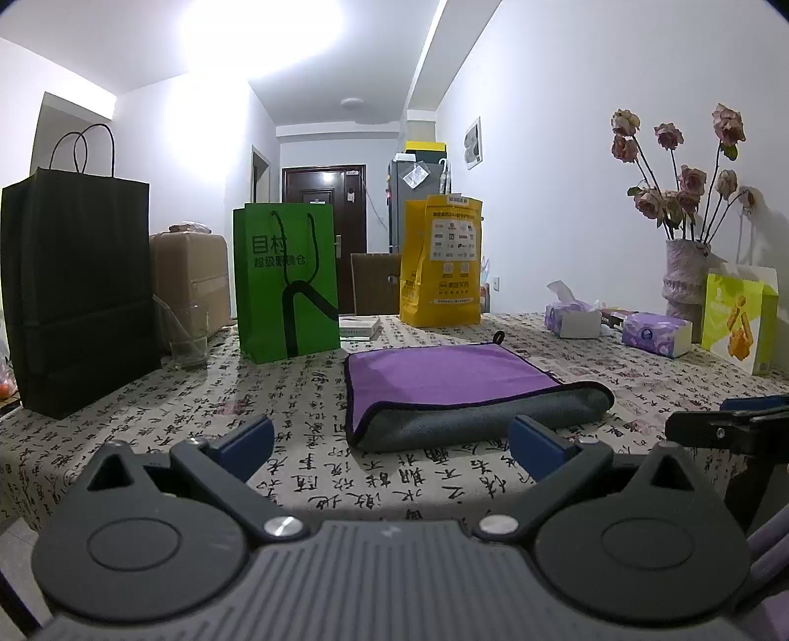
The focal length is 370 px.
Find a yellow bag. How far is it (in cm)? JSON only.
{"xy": [439, 267], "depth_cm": 82.2}
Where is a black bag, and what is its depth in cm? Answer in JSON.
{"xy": [99, 323], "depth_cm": 40.6}
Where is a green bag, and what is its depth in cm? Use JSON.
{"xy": [283, 243], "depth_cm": 59.1}
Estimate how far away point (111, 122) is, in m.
2.346
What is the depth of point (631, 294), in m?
1.026
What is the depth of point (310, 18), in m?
1.985
